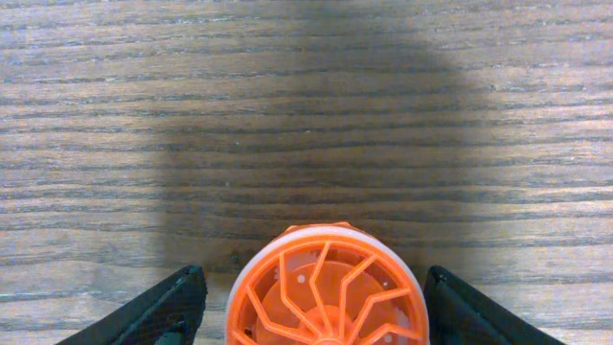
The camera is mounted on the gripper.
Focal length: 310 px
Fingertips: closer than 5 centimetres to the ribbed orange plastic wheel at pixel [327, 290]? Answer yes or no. Yes.
